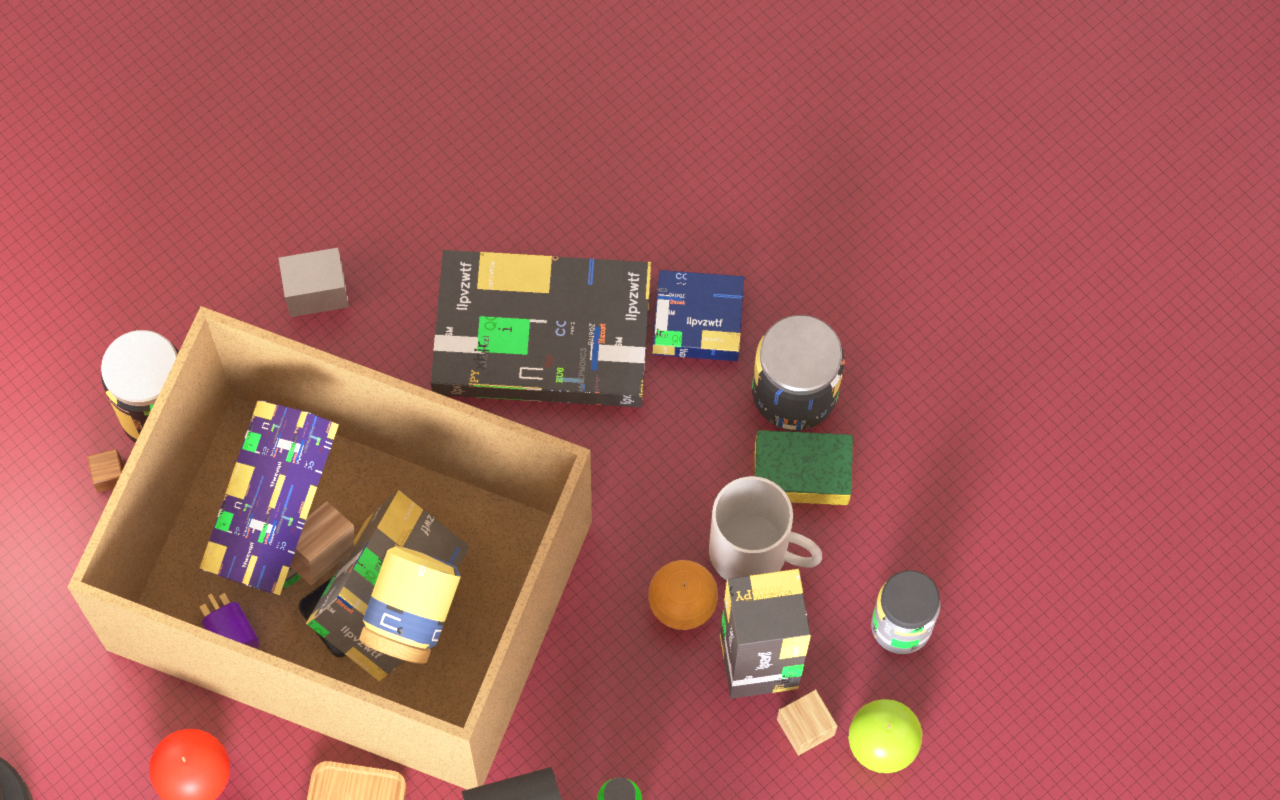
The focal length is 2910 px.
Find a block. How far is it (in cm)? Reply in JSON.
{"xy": [313, 282], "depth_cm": 297.4}
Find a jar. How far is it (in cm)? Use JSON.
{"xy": [905, 612], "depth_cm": 281.0}
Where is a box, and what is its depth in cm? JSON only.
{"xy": [764, 633], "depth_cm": 270.0}
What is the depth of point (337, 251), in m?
2.986
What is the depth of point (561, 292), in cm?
299.4
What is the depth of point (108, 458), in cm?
293.2
